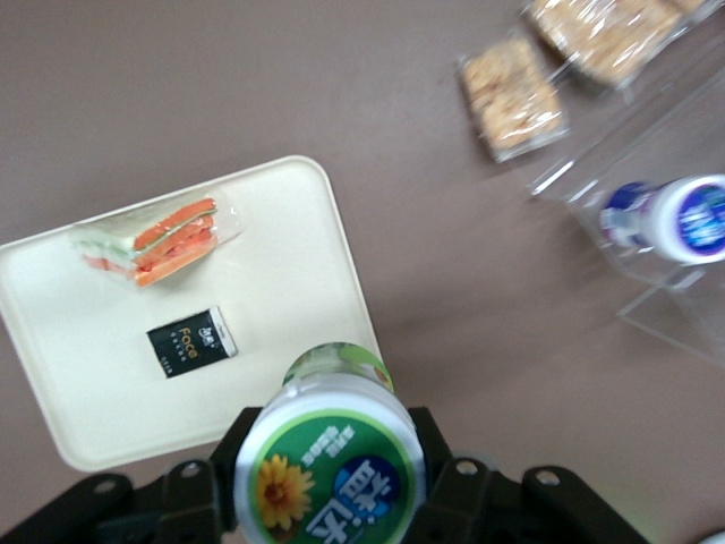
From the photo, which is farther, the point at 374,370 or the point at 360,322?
the point at 360,322

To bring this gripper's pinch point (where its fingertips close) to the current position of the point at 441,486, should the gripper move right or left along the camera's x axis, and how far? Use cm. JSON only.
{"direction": "right", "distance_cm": 2.6}

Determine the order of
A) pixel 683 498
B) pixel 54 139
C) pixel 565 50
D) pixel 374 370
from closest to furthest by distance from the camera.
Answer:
pixel 374 370 < pixel 565 50 < pixel 54 139 < pixel 683 498

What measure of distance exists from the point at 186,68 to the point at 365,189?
215mm

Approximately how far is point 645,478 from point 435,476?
0.501 metres

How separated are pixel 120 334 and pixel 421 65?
42.6 cm

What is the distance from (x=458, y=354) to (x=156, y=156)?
0.376m

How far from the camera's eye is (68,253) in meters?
0.467

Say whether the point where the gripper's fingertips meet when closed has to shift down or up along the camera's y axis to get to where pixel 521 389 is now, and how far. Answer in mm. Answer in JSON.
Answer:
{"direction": "down", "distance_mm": 73}

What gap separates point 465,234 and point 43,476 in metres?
0.561

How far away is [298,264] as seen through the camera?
1.498ft

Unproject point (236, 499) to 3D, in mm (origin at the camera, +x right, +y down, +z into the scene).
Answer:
(-35, 61, 116)

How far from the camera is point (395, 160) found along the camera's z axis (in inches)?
17.21

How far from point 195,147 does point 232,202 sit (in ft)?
0.218

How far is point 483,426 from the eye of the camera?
18.81 inches

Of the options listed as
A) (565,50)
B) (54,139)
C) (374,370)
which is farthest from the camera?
(54,139)

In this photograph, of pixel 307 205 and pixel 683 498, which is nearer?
pixel 307 205

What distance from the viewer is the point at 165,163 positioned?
17.62 inches

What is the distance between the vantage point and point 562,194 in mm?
434

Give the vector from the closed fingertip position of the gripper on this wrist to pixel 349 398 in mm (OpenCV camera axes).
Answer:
(5, -19, -35)

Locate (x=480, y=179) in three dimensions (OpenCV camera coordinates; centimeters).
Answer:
(11.3, -9.3, 43.6)

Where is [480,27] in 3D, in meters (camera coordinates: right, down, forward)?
(0.108, -0.234, 0.413)

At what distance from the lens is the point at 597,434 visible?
473 millimetres

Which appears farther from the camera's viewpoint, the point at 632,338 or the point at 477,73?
the point at 632,338

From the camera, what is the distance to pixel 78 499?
9.5cm

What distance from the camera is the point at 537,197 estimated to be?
1.432 ft

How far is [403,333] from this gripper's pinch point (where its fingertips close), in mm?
314
